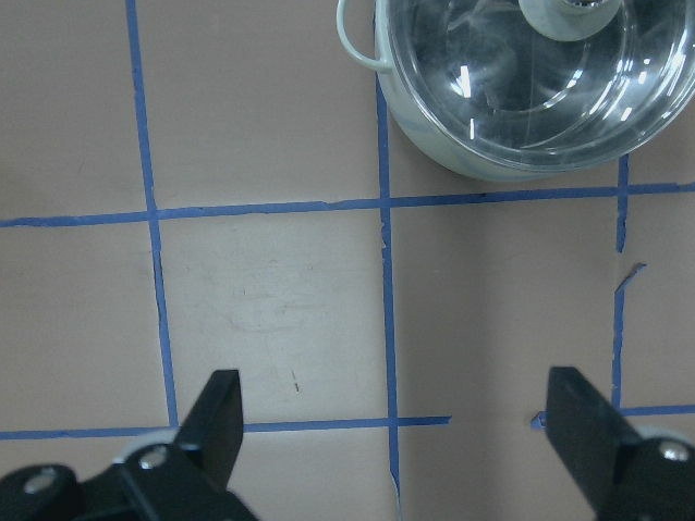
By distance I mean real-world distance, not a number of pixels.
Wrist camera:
The distance of the spot at pixel x=56, y=67 from the spot at pixel x=510, y=98 is about 44.1 cm.
Looking through the camera, the spot at pixel x=624, y=505 is about 7.7 cm away.
Measured point to point, the spot at pixel x=624, y=505 and the spot at pixel x=665, y=246 are 52.4 cm apart.
In camera coordinates, the spot at pixel x=510, y=98 has a depth of 44.8 cm.
